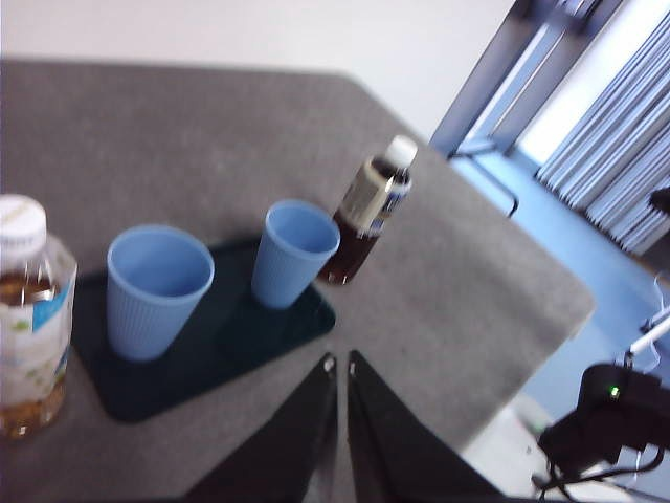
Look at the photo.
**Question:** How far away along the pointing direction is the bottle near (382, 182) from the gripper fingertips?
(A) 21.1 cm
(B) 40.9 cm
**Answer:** (B)

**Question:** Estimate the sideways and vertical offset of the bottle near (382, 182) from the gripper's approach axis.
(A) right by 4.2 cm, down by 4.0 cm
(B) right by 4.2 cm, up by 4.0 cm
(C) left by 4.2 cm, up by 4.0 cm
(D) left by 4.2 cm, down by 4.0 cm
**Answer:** (A)

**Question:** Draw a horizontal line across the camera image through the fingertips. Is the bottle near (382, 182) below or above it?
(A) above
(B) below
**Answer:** (A)

